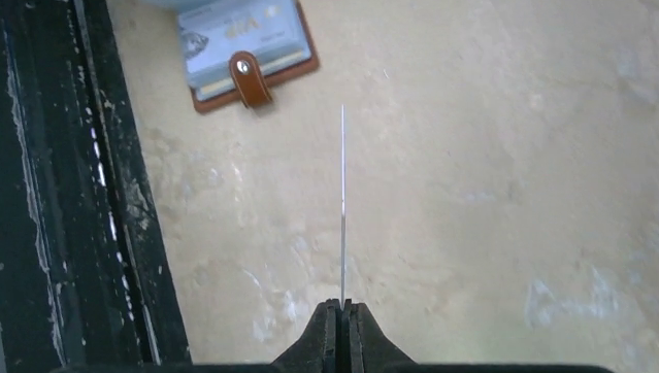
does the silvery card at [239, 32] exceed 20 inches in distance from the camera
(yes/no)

No

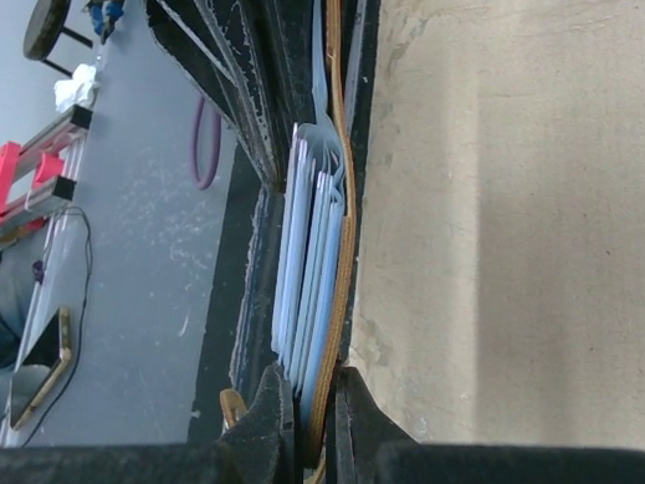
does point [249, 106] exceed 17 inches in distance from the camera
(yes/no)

No

